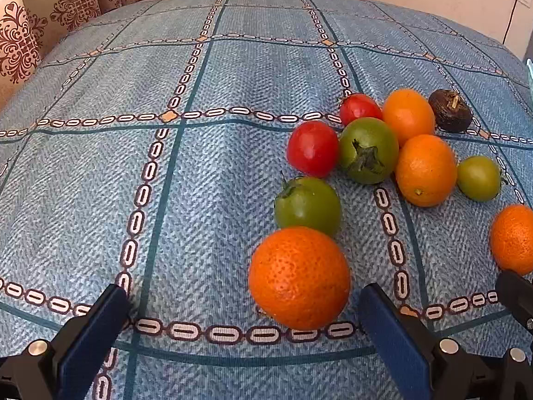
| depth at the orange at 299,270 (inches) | 3 |
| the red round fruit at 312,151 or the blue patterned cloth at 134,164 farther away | blue patterned cloth |
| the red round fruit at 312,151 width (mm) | 26 |
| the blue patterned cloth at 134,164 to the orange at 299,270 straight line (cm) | 11 |
